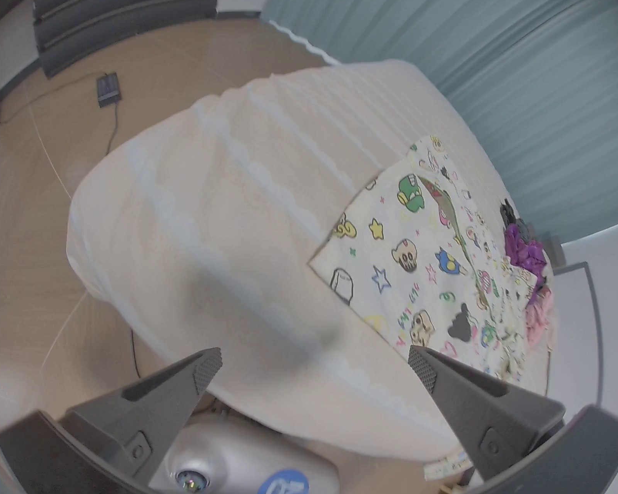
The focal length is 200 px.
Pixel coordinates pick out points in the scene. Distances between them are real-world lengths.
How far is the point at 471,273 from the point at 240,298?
0.339 meters

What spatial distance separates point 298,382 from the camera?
0.400 ft

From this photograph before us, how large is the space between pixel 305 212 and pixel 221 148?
91 millimetres

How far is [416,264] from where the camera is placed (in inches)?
8.05

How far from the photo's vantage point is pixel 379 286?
17.0 cm

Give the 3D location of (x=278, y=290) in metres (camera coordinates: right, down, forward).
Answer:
(-0.022, 0.030, 0.137)

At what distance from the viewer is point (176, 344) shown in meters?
0.103

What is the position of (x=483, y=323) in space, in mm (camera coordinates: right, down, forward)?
(294, 126, 252)

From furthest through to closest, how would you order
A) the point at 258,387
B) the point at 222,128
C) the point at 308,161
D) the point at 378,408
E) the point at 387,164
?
1. the point at 387,164
2. the point at 308,161
3. the point at 222,128
4. the point at 378,408
5. the point at 258,387

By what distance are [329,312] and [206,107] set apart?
8.75 inches

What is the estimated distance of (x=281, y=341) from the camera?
0.415ft

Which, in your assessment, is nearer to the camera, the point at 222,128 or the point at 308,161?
the point at 222,128

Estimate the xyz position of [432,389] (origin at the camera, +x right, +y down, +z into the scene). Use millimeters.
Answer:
(54, 62, 65)

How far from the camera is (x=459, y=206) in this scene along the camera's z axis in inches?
12.98

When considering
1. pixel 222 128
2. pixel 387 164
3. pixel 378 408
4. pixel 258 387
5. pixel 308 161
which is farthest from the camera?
pixel 387 164

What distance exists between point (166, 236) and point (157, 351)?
0.251 ft

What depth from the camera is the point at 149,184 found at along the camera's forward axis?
0.393 feet

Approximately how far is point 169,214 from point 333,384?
17.1cm

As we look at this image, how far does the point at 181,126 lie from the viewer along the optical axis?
0.471ft

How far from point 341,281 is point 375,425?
0.448 ft

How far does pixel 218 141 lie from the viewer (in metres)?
0.153

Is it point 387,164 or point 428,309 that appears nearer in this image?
point 428,309

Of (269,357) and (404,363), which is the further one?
(404,363)
